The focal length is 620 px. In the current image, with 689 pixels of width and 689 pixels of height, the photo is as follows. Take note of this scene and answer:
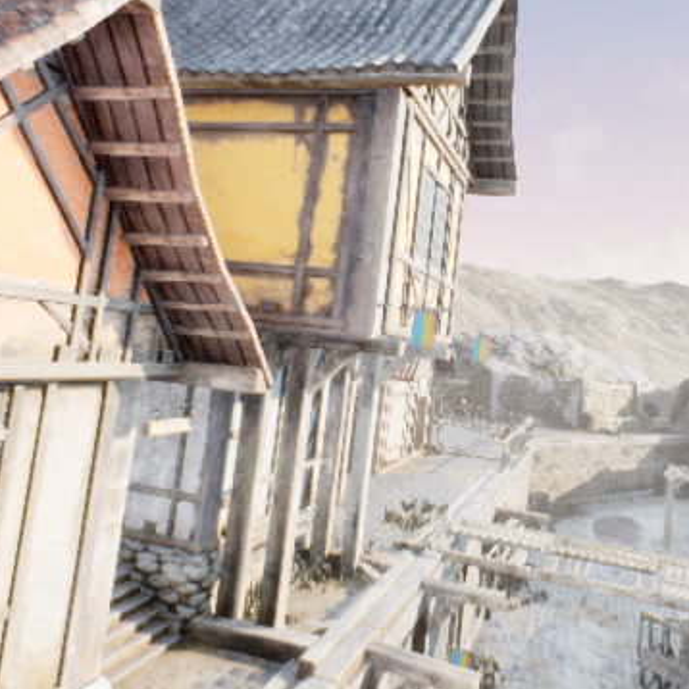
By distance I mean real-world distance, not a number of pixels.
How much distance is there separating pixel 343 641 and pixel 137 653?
2.37 meters

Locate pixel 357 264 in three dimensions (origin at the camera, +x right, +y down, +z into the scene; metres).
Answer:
(0.19, -0.98, 7.39)

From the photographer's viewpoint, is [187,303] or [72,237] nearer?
[72,237]

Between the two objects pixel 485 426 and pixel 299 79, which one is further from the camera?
pixel 485 426

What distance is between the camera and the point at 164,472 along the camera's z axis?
351 inches

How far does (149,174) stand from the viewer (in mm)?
5472

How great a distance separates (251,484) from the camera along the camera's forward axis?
8.51 metres

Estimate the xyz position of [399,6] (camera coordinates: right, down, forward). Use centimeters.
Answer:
(80, -488, 846)

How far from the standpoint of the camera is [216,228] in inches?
319

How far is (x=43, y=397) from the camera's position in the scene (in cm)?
573

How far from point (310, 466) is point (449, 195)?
5282 mm

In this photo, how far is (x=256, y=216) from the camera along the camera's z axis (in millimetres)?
7887

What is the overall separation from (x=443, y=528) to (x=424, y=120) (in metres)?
8.83

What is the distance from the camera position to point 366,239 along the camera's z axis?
24.1ft

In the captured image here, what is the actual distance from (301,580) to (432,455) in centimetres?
1390

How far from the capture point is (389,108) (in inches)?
287

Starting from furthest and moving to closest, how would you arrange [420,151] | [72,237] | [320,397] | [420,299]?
[320,397], [420,299], [420,151], [72,237]

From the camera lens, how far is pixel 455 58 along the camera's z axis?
656 centimetres

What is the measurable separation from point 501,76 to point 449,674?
8.80 meters

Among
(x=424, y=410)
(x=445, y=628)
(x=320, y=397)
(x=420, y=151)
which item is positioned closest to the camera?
(x=420, y=151)

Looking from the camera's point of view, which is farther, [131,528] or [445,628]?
[445,628]

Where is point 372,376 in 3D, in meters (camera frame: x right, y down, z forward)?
(0.54, 0.51, 10.77)

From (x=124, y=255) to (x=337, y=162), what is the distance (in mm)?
2775
